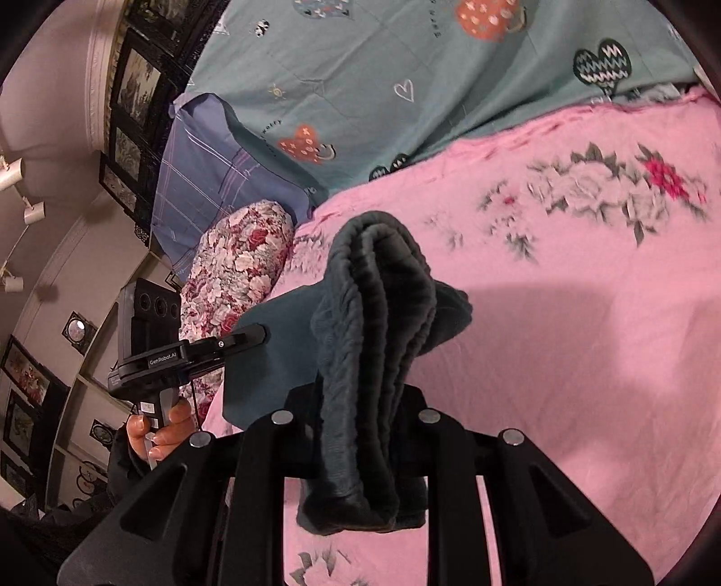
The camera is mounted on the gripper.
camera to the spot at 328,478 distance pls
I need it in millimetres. 65 mm.
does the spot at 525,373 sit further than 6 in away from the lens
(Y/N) Y.
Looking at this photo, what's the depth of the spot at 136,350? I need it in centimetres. 18.7 cm.
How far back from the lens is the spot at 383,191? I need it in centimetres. 59.9 cm.
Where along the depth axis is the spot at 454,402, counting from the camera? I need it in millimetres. 235 mm.
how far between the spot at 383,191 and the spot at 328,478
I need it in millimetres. 609 mm.
